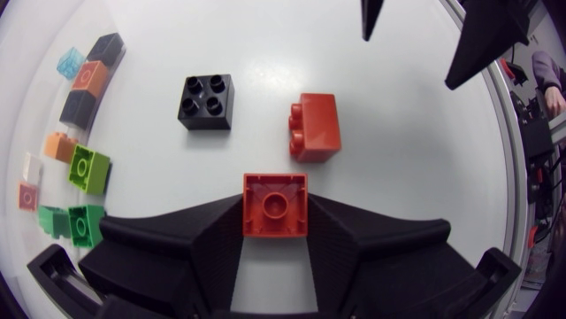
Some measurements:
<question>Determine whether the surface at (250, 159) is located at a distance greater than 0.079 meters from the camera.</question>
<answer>Yep.</answer>
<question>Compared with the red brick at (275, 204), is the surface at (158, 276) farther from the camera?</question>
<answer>Nope.</answer>
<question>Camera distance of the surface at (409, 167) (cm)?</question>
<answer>Approximately 12.5 centimeters.</answer>
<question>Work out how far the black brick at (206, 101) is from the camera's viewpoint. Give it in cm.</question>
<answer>Approximately 11.2 centimeters.</answer>
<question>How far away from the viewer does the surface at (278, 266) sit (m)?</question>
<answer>Approximately 0.106 meters.</answer>
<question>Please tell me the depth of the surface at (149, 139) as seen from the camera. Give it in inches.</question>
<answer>Approximately 5.0 inches.</answer>
